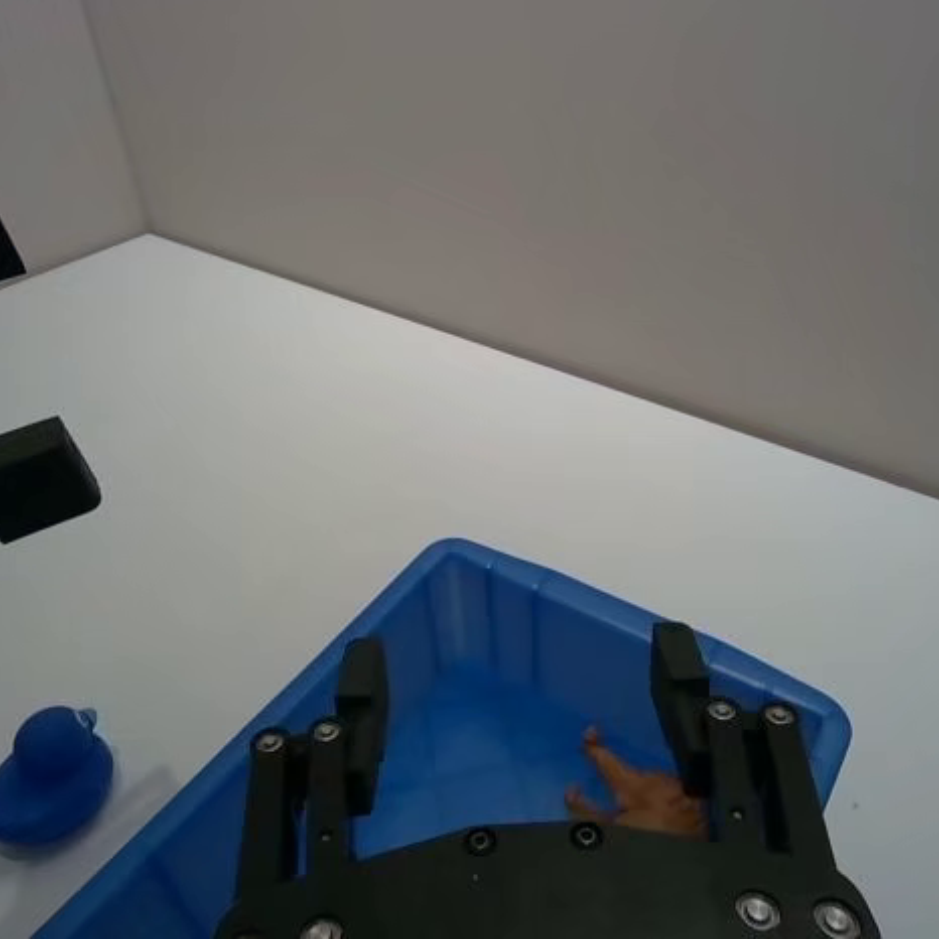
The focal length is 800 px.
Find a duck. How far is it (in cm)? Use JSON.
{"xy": [43, 780], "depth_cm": 31.3}
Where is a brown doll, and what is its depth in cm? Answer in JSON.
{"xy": [631, 788], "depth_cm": 29.3}
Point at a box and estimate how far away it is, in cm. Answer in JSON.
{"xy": [462, 565], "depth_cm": 34.1}
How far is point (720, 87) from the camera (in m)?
0.426
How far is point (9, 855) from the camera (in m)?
0.319
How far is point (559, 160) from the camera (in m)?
0.511
